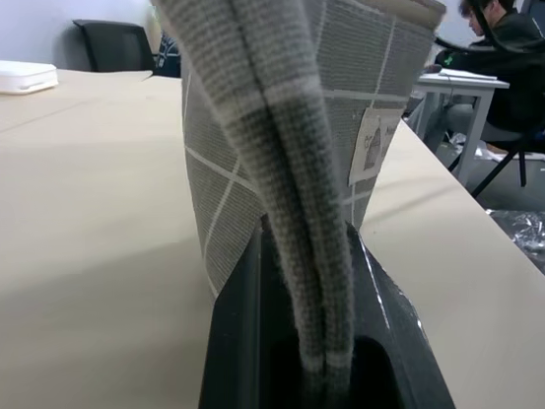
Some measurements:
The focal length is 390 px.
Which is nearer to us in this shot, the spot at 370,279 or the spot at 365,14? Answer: spot at 370,279
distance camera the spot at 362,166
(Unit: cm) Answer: 13.9
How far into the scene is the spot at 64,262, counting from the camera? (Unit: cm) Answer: 18.5
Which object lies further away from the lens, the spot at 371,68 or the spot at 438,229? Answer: spot at 438,229
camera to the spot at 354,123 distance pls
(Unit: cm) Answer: 12.4
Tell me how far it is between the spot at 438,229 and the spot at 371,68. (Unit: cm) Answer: 17.0
